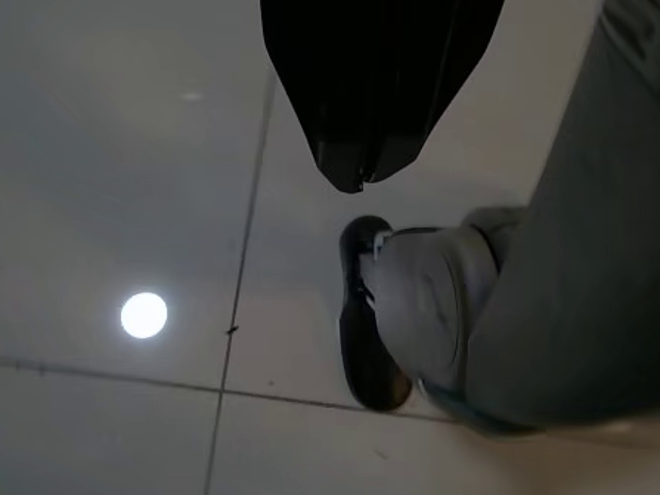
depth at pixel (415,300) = 26.5 centimeters
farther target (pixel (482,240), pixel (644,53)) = pixel (482,240)
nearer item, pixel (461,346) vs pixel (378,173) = pixel (378,173)
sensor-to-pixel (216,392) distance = 55.3 centimeters
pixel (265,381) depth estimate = 55.8 centimeters
